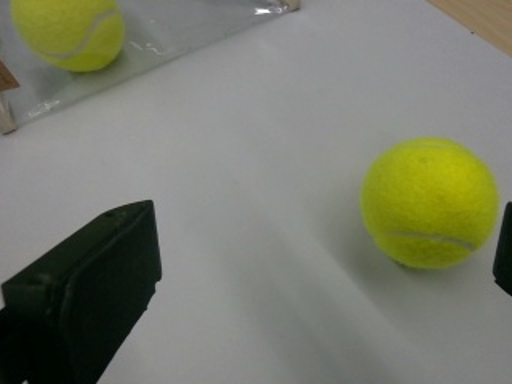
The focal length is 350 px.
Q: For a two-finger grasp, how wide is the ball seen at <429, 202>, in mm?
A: 61 millimeters.
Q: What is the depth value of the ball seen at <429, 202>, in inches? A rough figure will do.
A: 6 inches.
